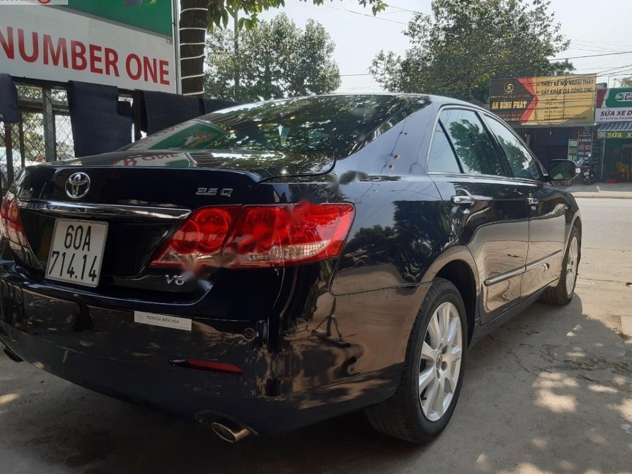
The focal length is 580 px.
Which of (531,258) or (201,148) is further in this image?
(531,258)

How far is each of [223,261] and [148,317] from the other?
0.31 m

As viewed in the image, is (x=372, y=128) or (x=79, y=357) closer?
(x=79, y=357)

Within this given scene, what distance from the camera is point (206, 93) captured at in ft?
119

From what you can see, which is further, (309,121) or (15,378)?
(15,378)

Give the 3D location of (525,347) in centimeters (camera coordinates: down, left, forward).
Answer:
(72, -137, 384)

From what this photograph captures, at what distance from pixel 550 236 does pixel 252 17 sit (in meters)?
5.97

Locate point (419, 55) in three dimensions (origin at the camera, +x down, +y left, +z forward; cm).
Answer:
(-996, -567, 3212)

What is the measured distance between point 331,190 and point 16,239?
1.33 meters

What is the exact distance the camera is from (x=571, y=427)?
272 centimetres

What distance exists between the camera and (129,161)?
2.13 metres

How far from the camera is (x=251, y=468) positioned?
232cm

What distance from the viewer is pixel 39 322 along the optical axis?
212cm

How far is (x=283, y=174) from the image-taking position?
1.94 metres

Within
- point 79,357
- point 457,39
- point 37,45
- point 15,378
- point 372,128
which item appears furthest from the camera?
point 457,39

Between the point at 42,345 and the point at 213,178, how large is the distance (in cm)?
93

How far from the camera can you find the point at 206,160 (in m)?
2.12

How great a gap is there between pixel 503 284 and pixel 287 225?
1.79 m

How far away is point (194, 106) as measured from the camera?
16.2 ft

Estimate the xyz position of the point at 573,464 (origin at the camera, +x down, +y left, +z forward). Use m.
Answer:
(0.93, -1.05, 2.40)

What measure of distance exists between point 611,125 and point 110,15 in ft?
98.5

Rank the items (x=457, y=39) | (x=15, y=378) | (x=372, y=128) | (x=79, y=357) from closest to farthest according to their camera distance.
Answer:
(x=79, y=357)
(x=372, y=128)
(x=15, y=378)
(x=457, y=39)

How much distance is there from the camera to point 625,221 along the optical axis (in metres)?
11.9
